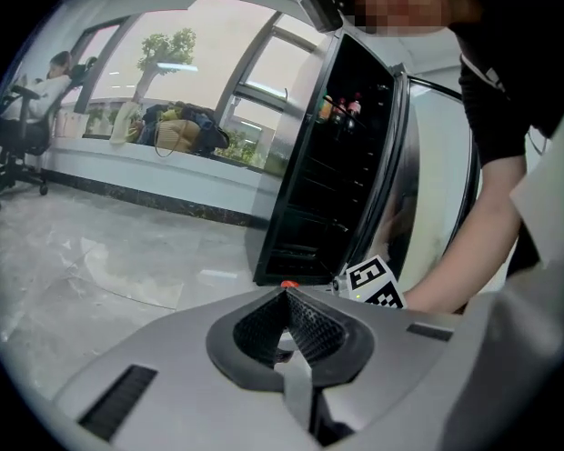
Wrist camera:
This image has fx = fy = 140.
The surface at (190, 297) has a depth from the camera of 0.328 m.
The difference in camera distance, the surface at (334, 274) minus the surface at (276, 178), is 0.153 m.
The surface at (243, 141) sits 1.026 m from the camera.
Between the surface at (250, 165) and the surface at (204, 140), the one that comes first in depth is the surface at (204, 140).
